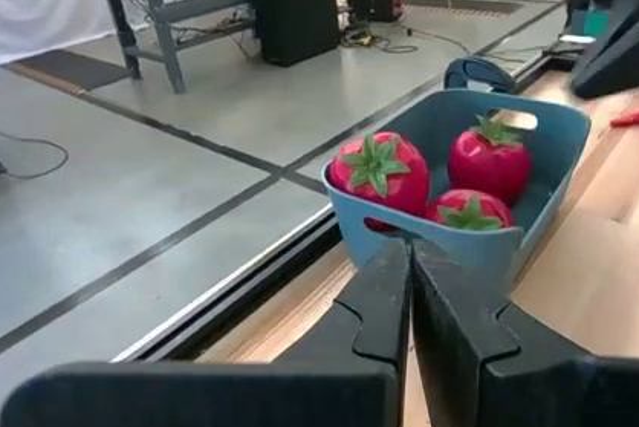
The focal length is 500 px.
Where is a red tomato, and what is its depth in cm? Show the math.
Location: (491, 164)
Endpoints: (451, 147), (530, 171)
Size in the image = sqrt((530 - 451)^2 + (171 - 147)^2) = 83 px
Physical size: about 6.7 cm
Distance = focal length * physical size / size in the image = 500 * 6.7 / 83 = 40.4 cm
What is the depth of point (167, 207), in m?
2.206
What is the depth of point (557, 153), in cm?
41.3
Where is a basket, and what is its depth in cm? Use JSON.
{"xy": [433, 121], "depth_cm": 45.3}
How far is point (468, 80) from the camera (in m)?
0.655
